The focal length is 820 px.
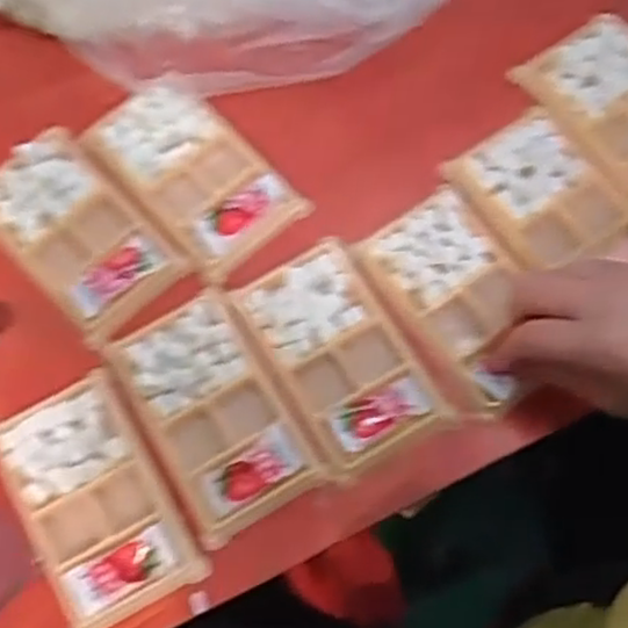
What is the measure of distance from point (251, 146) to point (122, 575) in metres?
0.280

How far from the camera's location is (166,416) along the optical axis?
47.4cm

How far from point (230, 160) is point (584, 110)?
22.7cm

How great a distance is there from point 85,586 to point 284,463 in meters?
0.129

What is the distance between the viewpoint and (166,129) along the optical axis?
1.779 feet

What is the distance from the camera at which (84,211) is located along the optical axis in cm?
52.3

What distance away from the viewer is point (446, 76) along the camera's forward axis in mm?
565

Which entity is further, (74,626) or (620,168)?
(620,168)

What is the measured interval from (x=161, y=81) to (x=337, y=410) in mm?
246

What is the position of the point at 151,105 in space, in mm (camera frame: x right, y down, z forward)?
(-105, -133, 546)

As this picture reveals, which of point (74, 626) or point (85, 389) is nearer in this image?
point (74, 626)

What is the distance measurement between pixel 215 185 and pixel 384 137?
0.121 m

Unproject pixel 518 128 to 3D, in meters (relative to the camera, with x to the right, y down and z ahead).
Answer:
(0.129, -0.116, 0.539)

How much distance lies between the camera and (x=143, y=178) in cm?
52.7

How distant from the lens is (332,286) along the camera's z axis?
1.647 feet

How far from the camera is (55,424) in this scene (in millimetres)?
473

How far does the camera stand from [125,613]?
43.8 cm

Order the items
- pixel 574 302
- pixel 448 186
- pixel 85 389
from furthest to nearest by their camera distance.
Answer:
pixel 448 186 → pixel 85 389 → pixel 574 302

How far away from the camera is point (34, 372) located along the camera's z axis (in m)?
0.497

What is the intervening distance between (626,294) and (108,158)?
0.322 metres

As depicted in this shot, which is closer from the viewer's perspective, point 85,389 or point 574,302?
point 574,302

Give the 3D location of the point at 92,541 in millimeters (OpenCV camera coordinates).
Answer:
(-126, 129, 454)

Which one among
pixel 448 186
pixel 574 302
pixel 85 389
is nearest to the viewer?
pixel 574 302
